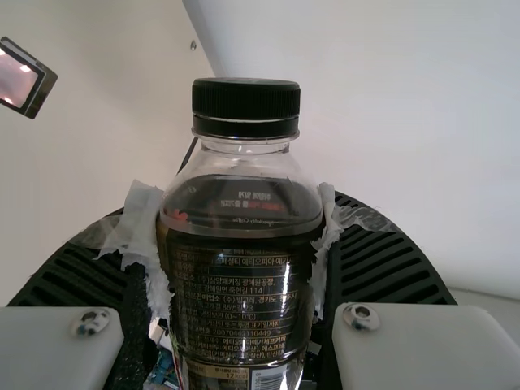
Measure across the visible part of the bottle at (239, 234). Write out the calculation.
Physical span ~ 5.1 cm
Opposite edges: (157, 234), (320, 234)
Span in the image = 320 - 157 = 163 px
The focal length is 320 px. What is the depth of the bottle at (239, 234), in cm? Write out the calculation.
Distance = focal length * physical span / span in the image = 320 * 5.1 / 163 = 10.0 cm
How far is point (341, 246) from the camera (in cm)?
9.5
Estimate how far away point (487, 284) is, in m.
1.120
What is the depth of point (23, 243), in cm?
35.5
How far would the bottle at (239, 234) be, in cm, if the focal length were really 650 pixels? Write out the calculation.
Distance = focal length * physical span / span in the image = 650 * 5.1 / 163 = 20.3 cm
